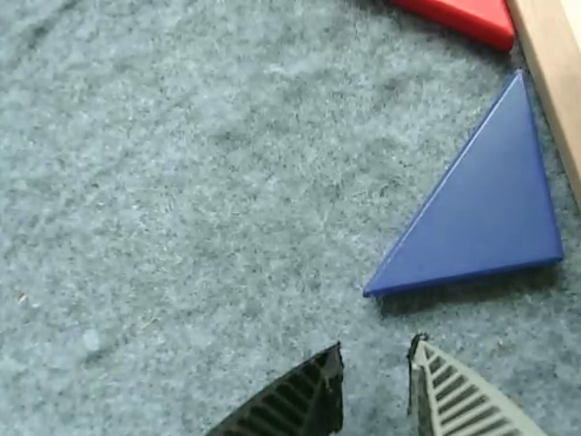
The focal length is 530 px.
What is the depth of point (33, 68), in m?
0.16
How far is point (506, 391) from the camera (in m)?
0.13
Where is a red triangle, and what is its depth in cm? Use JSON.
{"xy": [484, 20], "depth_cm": 12.9}
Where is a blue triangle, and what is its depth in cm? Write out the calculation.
Location: (484, 220)
Opposite edges: (440, 181), (553, 262)
Size in pixels = sqrt((553 - 440)^2 + (262 - 181)^2) = 139 px
Real size ≈ 3.2 cm
Depth = focal length * real size / size in pixels = 530 * 3.2 / 139 = 12.2 cm
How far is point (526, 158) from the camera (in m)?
0.12
